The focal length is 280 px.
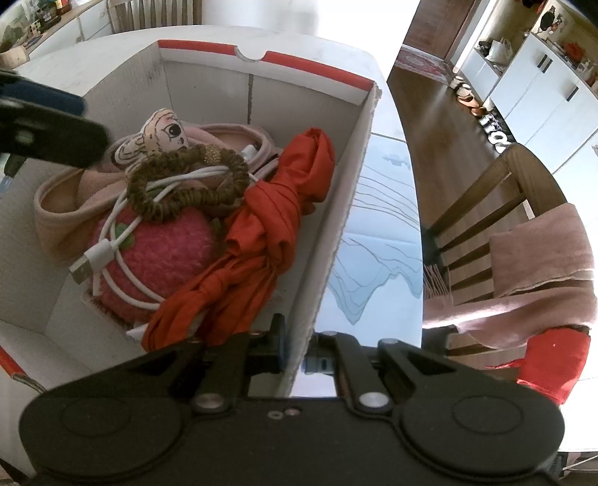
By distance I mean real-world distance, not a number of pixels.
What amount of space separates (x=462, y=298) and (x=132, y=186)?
671 millimetres

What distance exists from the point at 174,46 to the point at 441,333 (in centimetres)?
66.7

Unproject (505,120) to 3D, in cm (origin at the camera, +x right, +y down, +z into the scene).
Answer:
(165.6, -107.2, 155.7)

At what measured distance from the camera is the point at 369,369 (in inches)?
2.76

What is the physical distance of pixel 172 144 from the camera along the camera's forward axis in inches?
6.57

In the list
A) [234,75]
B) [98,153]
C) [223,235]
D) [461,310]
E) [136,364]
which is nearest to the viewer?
[136,364]

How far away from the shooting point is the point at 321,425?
0.049 m

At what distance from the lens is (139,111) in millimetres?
209

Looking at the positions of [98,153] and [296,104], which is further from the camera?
[296,104]

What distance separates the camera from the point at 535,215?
14.93 inches

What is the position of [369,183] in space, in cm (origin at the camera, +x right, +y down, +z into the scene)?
(7.6, -7.6, 28.1)

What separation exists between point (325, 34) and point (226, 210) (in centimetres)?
119.3

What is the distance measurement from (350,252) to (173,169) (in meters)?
0.162

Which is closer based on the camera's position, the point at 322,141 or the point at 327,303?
the point at 322,141

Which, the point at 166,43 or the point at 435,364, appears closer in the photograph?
the point at 435,364

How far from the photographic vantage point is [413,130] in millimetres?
1510

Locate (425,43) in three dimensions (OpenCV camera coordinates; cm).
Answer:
(131.0, -215.6, 200.3)

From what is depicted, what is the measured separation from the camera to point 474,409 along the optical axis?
0.046 m

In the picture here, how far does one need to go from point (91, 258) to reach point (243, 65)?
7.36 inches

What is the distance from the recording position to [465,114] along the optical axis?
1.759 m

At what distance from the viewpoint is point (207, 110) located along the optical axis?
0.815 feet

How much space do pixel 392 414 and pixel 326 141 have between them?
181mm

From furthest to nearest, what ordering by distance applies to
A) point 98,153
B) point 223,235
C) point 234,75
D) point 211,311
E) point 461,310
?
point 461,310
point 234,75
point 223,235
point 211,311
point 98,153
